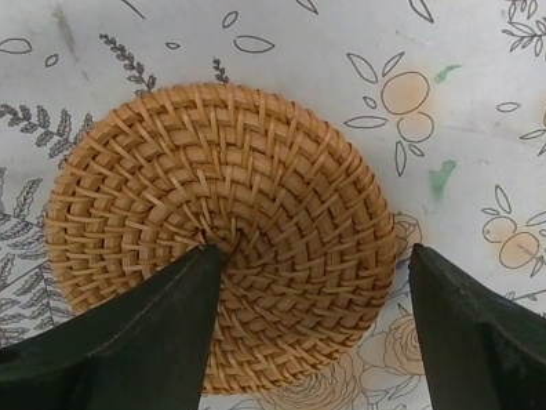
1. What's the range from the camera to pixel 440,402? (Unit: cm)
11.2
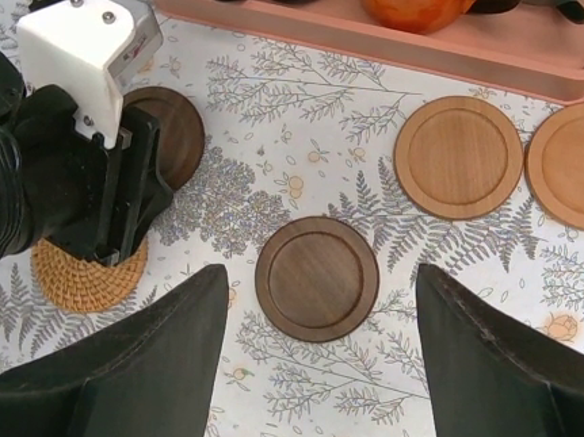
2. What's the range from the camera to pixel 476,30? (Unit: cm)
36.9
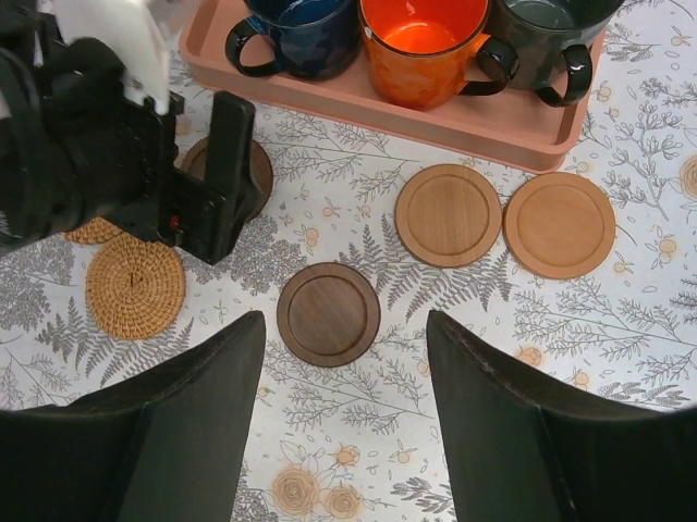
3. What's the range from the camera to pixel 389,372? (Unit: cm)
36.4
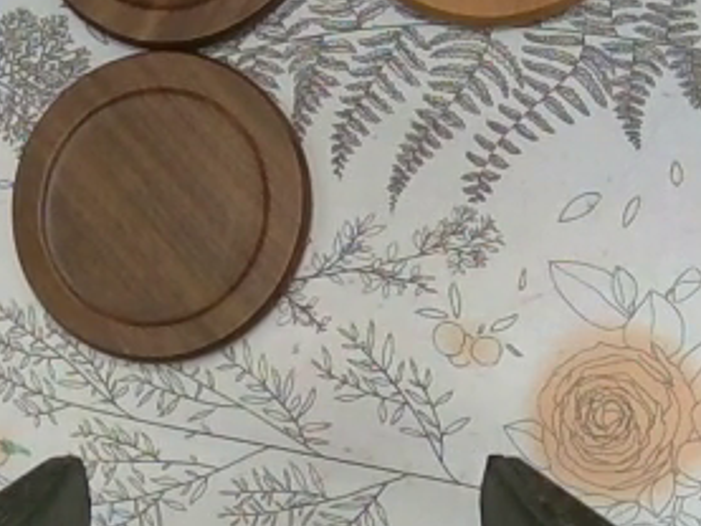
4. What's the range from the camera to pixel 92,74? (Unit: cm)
29.3
